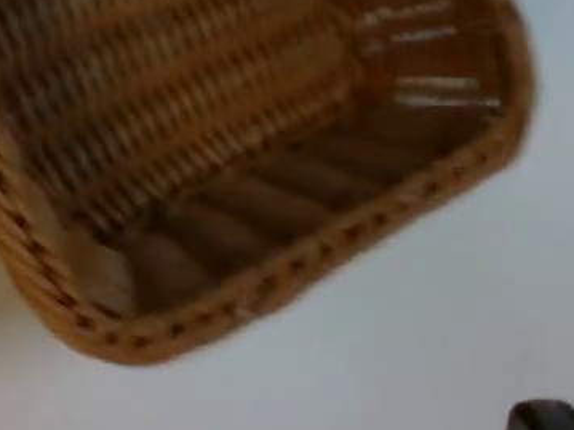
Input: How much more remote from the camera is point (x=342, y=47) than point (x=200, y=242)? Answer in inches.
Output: 2.5
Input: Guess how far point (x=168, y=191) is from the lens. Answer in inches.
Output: 13.7
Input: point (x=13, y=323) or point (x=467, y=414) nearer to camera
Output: point (x=13, y=323)
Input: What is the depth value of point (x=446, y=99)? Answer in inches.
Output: 14.7
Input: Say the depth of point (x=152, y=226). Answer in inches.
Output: 13.4
